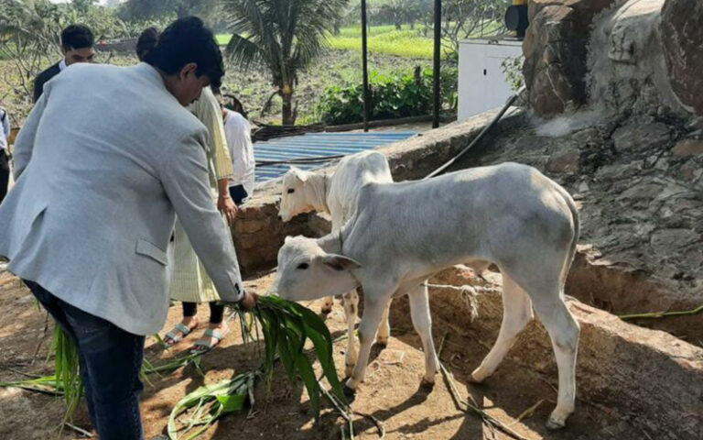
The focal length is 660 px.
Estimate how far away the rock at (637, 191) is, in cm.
518.0
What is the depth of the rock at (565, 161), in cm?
596.5
